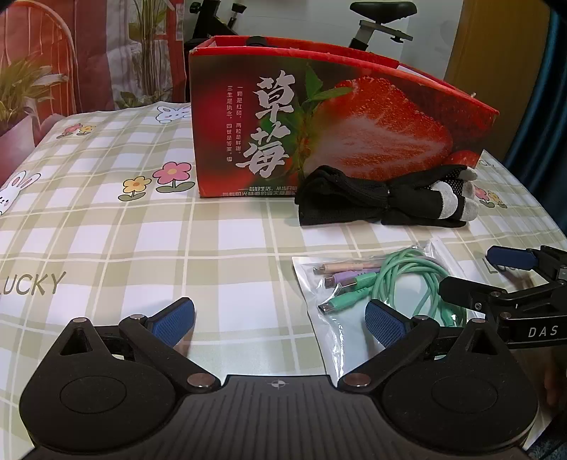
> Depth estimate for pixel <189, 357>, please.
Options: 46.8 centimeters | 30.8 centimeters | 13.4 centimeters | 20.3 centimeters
13.4 centimeters
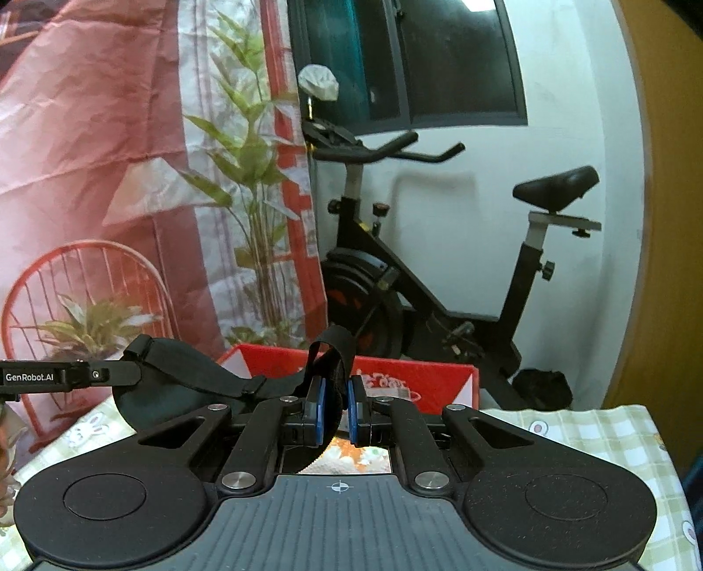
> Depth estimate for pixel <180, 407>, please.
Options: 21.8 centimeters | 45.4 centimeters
21.8 centimeters
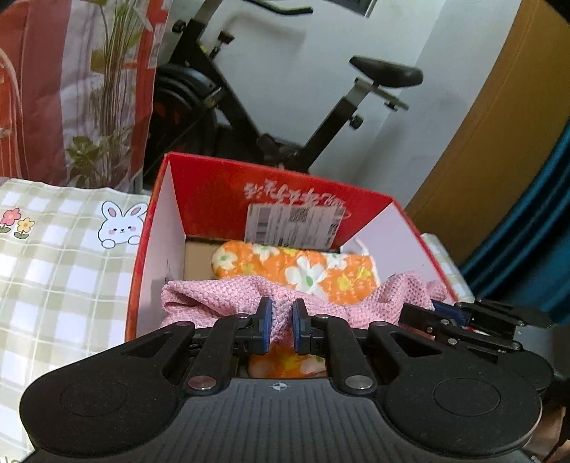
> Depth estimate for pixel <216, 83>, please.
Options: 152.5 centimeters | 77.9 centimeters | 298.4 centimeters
77.9 centimeters
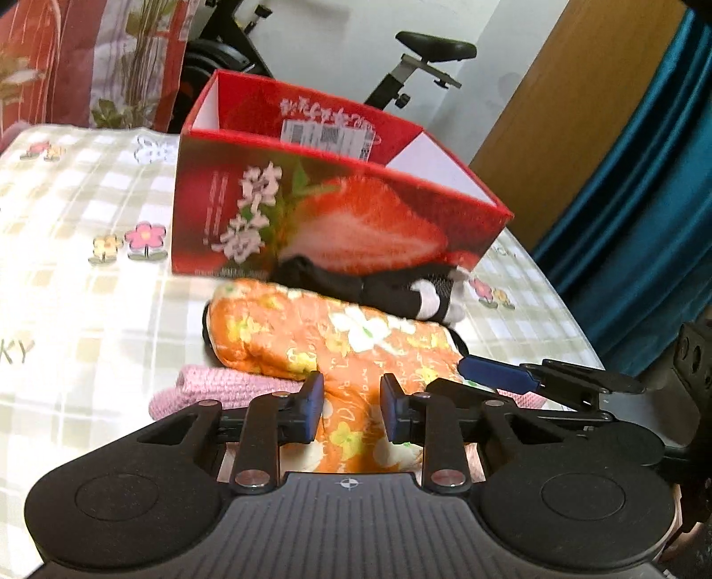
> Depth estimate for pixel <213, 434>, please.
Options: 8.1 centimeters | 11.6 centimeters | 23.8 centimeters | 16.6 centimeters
8.1 centimeters
